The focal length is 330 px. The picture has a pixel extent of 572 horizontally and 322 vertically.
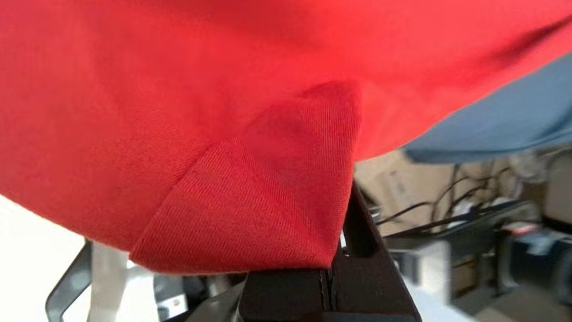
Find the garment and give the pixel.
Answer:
(260, 199)

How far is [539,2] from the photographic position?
221 mm

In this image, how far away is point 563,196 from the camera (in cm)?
118.0

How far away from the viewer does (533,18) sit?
21.7 cm

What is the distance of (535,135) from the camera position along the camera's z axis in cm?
34.4
